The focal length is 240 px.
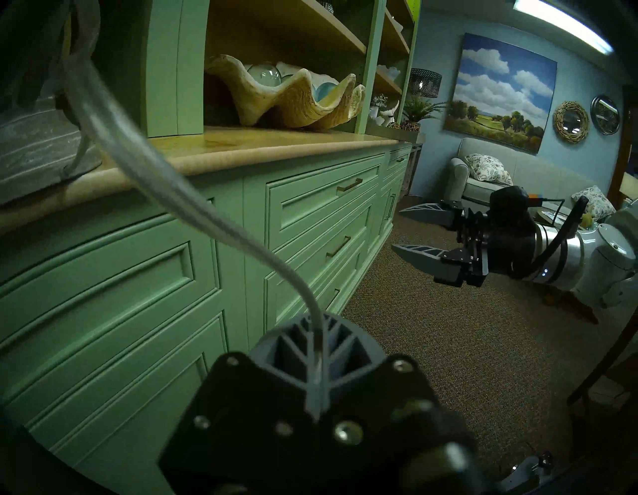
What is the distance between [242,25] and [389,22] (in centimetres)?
83.8

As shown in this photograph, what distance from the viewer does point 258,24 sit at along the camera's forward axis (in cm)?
67.9

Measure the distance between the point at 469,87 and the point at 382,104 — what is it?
1943mm

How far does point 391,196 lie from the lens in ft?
5.057

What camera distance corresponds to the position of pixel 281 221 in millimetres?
448

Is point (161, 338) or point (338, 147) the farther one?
point (338, 147)

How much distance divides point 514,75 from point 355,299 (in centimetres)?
314.9

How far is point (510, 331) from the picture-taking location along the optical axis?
3.743ft

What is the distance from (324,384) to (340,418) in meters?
0.017

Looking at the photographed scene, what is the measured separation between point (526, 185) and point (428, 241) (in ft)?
5.279

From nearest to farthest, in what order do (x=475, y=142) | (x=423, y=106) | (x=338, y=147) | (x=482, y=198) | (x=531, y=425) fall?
(x=338, y=147)
(x=531, y=425)
(x=482, y=198)
(x=423, y=106)
(x=475, y=142)

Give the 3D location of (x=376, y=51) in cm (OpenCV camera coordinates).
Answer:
(24.8, -84.6, 92.4)

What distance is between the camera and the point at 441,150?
287.9 cm

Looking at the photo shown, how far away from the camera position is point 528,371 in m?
0.912

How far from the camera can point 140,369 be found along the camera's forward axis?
0.818 ft

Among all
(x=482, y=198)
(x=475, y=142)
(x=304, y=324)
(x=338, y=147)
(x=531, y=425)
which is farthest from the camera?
(x=475, y=142)

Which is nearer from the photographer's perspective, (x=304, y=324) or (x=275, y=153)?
(x=304, y=324)

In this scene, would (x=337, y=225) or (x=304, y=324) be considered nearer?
(x=304, y=324)

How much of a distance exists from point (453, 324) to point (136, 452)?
1316 millimetres

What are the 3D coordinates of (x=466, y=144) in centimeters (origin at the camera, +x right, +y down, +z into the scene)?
(172.7, -121.0, 261.6)

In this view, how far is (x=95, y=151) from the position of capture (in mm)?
150

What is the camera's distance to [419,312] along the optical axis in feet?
4.018

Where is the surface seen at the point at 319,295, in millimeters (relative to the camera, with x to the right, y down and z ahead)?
(5, 158, 809)
